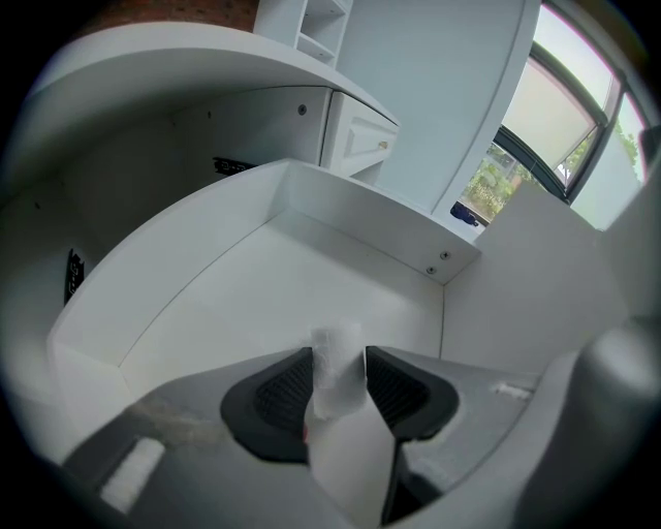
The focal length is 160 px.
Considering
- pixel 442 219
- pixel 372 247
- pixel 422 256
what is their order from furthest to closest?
pixel 442 219 > pixel 372 247 > pixel 422 256

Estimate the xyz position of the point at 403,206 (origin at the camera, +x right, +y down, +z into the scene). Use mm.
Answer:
(82, -71, 167)

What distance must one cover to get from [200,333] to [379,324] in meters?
0.184

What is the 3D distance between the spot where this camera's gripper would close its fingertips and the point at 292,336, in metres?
0.056

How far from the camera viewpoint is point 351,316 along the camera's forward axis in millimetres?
160

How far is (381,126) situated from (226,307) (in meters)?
0.508

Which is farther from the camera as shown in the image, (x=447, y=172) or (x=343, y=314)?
(x=447, y=172)

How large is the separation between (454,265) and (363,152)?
1.034 ft

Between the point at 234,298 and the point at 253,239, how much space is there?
0.293 ft

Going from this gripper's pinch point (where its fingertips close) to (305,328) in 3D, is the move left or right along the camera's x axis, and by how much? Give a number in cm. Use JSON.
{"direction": "left", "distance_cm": 3.5}

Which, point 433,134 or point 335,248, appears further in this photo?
point 433,134

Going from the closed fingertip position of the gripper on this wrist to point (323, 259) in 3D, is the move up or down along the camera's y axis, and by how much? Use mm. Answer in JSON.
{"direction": "up", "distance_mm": 62}

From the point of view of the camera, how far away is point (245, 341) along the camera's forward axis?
0.126m

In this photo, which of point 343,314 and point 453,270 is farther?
point 453,270

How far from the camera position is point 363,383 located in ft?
0.335

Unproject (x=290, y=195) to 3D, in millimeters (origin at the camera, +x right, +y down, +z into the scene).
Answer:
(-67, -112, 229)

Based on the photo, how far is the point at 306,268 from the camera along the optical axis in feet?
0.611

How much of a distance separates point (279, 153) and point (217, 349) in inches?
11.13

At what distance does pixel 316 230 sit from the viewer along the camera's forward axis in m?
0.228

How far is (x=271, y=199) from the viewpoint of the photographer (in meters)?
0.207

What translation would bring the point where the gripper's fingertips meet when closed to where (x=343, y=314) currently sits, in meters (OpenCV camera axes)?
(0.003, -0.003, 0.050)

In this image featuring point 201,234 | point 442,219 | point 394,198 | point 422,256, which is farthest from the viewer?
point 442,219

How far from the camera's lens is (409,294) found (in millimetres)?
188

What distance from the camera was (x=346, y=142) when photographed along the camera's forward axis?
22.1 centimetres

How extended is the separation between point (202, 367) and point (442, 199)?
1.234 m

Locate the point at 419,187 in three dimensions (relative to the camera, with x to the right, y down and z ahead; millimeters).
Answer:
(562, -515, 871)

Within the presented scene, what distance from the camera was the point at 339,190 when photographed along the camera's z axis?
0.191 m
